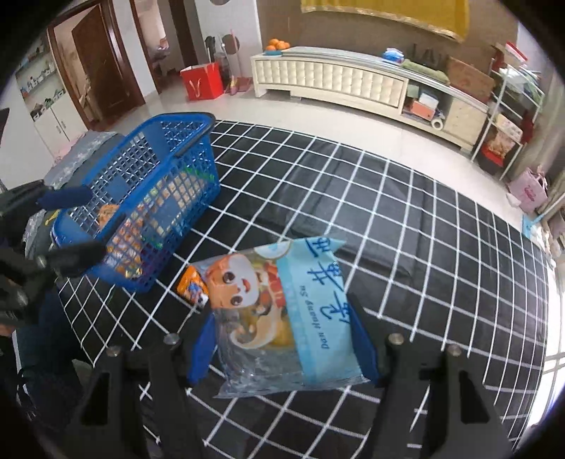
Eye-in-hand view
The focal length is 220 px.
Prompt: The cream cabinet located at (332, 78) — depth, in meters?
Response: Roughly 1.154m.

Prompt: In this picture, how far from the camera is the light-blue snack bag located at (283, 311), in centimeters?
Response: Roughly 9.8cm.

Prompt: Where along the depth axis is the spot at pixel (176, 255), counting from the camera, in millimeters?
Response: Roughly 288mm.

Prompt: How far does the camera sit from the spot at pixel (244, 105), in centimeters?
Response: Roughly 147.0cm.

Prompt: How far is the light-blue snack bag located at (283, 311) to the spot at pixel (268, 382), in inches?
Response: Roughly 1.5in.

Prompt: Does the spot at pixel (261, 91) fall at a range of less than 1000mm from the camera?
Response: No.

